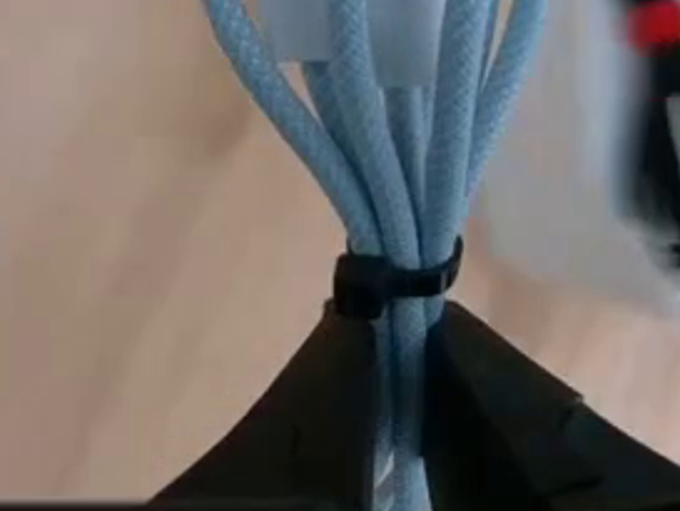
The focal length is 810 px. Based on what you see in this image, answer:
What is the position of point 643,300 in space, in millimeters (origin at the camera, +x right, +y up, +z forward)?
(88, -13, 236)

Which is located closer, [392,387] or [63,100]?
[392,387]

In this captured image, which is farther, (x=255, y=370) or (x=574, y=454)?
(x=255, y=370)

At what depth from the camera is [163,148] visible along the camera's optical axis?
22.3 cm

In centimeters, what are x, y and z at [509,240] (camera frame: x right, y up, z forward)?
(5.7, 0.5, 27.2)

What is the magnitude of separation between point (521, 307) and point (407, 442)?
20.4cm

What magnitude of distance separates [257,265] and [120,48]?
0.242ft

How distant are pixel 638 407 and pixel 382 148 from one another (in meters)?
0.280

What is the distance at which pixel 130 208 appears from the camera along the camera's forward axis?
0.219 metres

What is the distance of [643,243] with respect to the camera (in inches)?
11.61

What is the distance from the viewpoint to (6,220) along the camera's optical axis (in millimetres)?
203

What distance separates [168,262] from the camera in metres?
0.226

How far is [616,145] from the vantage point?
0.984ft

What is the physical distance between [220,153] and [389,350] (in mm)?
147

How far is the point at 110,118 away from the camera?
0.214 meters

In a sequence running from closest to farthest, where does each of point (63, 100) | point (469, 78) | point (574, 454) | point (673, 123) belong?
point (574, 454) → point (469, 78) → point (63, 100) → point (673, 123)

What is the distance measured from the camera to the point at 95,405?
21.9 centimetres
